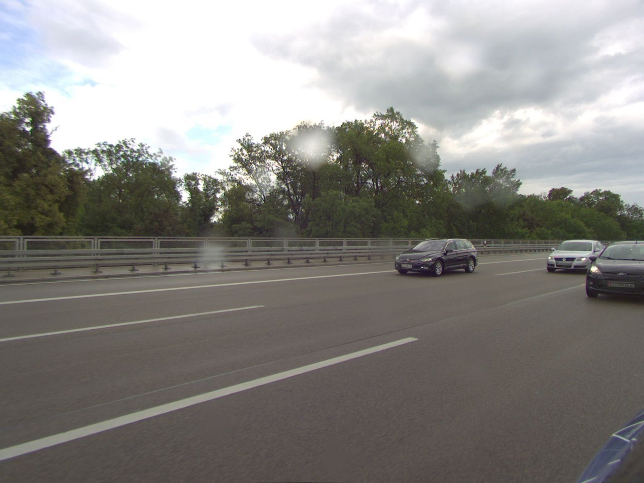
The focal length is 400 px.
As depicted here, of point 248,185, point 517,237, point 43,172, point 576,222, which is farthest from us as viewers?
point 576,222

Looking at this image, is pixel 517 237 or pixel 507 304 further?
pixel 517 237

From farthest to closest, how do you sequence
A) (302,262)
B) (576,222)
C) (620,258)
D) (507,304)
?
1. (576,222)
2. (302,262)
3. (620,258)
4. (507,304)

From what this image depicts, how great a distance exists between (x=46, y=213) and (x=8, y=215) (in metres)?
2.64

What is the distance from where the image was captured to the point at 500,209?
47.3m

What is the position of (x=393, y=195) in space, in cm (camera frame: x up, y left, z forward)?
(478, -770, 4369)

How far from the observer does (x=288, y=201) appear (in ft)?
185

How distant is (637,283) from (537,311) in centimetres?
351

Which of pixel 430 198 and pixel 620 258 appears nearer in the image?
pixel 620 258

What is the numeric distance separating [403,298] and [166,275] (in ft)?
29.6

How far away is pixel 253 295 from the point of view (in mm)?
9961

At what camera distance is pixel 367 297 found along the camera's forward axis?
32.2 feet

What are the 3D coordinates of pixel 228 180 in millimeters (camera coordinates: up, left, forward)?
(7387, 11842, 50147)

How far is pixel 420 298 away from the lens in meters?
9.83

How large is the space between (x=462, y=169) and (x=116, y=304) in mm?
50272

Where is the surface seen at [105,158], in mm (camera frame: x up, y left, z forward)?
(10900, 29515, 53001)

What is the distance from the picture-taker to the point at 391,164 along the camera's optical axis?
140ft

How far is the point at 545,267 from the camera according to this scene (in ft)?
68.0

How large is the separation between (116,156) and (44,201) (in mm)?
27013

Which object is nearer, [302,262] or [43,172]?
[302,262]

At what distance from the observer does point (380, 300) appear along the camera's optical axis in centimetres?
938

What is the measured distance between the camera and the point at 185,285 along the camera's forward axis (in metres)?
11.6

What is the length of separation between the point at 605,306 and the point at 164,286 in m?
10.9
